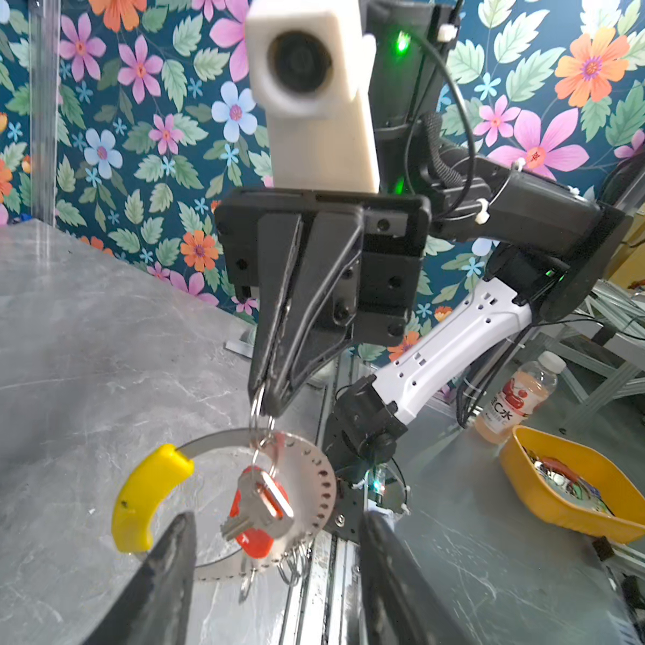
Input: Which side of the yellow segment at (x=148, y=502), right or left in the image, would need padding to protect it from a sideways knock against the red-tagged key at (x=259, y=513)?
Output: Right.
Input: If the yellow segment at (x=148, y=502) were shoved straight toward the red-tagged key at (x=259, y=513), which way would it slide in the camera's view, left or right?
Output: Right.
